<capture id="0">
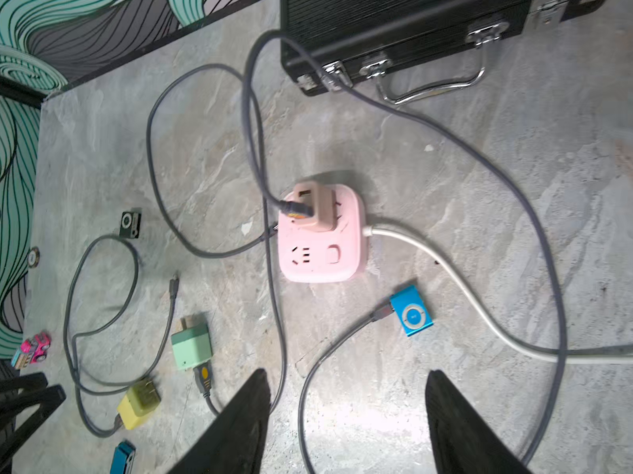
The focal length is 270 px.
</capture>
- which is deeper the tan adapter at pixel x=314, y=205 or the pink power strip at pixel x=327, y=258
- The pink power strip.
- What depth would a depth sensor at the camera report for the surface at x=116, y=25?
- 19.4 inches.
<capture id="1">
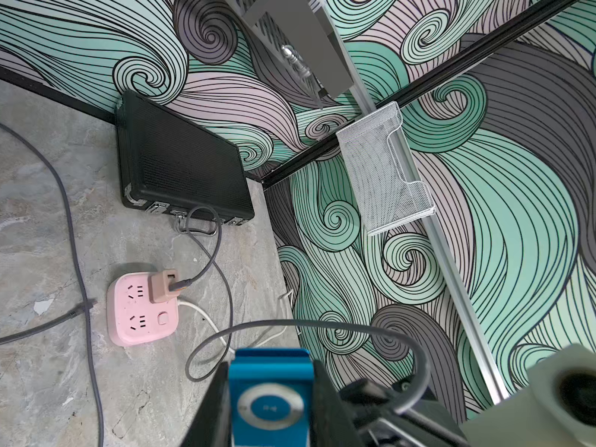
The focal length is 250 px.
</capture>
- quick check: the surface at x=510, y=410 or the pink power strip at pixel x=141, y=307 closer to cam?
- The surface at x=510, y=410.
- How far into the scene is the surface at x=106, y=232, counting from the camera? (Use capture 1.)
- 14.5 inches.
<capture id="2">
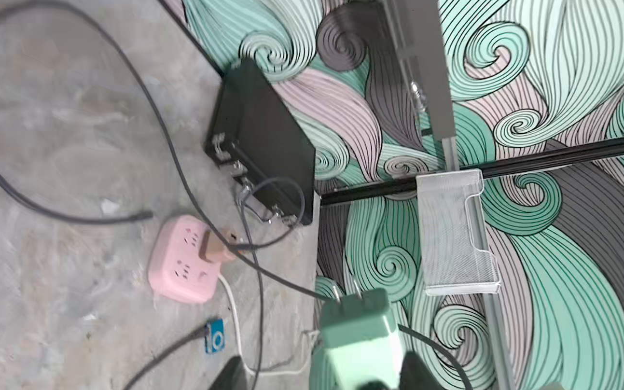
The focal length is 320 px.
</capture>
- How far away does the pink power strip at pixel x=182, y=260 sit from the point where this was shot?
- 17.2 inches.
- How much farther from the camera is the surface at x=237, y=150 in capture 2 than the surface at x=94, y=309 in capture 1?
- 8.0 inches.
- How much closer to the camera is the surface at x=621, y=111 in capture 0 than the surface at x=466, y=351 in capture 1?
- 15.3 inches.
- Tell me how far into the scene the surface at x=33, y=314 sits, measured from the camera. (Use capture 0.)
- 23.5 inches.
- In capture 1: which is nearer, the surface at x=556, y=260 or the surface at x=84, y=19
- The surface at x=84, y=19.
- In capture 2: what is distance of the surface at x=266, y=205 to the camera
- 26.1 inches.
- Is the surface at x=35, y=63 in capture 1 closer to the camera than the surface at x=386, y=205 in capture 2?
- Yes.
